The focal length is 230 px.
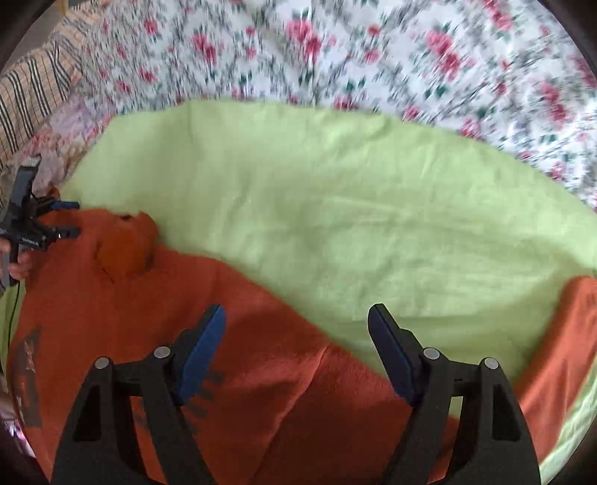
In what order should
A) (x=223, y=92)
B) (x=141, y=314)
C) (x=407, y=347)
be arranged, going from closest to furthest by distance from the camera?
(x=407, y=347) → (x=141, y=314) → (x=223, y=92)

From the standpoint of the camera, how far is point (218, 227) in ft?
0.671

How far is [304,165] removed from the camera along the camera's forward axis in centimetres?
21.8

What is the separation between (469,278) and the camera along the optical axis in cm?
14.0

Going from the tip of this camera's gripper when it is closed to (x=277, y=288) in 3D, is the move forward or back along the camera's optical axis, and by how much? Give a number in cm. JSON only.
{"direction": "forward", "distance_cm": 4.1}

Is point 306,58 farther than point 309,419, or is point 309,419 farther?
point 306,58

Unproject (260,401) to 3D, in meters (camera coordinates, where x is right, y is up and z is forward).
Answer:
(-0.022, -0.092, 0.114)

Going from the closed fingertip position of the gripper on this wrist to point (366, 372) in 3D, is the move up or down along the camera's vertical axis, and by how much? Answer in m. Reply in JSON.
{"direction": "down", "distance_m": 0.037}

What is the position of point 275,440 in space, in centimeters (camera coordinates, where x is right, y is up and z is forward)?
(-1.3, -11.5, 10.0)

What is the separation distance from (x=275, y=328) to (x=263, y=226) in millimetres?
91

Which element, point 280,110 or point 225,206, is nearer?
point 225,206

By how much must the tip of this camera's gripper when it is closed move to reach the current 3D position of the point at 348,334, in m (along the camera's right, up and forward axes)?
(0.033, -0.021, 0.012)

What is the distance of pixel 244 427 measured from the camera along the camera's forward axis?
0.104 m

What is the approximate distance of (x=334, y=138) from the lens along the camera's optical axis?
23.0 centimetres

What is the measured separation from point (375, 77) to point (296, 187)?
0.169 meters

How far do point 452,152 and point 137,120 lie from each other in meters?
0.481

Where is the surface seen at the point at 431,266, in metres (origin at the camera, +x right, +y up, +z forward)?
(0.101, -0.015, 0.152)

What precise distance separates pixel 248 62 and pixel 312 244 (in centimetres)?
27.4

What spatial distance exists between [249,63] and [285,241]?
10.37 inches

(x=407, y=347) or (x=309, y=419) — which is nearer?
(x=407, y=347)

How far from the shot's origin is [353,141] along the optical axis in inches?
8.84

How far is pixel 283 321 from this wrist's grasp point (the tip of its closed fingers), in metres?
0.023

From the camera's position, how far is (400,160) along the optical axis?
204 mm

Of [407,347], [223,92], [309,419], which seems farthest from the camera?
[223,92]

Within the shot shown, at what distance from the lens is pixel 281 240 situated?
0.626 feet

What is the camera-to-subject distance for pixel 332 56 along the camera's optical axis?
201 mm

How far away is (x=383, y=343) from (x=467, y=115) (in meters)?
0.267
